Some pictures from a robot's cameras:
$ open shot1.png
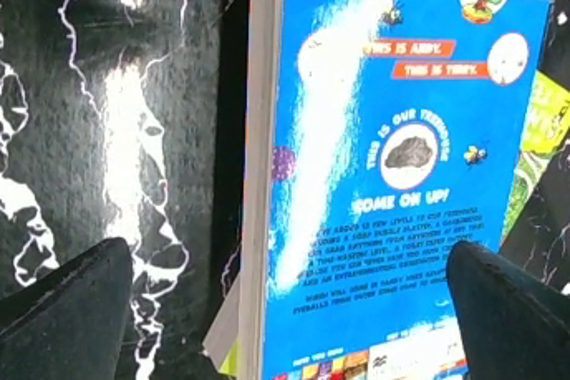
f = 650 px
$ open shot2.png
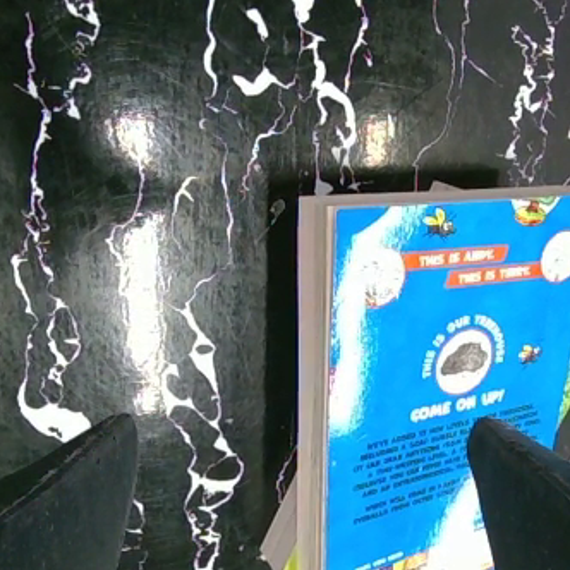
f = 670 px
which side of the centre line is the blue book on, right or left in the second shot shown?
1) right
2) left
1)
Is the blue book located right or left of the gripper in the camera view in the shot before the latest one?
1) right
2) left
1)
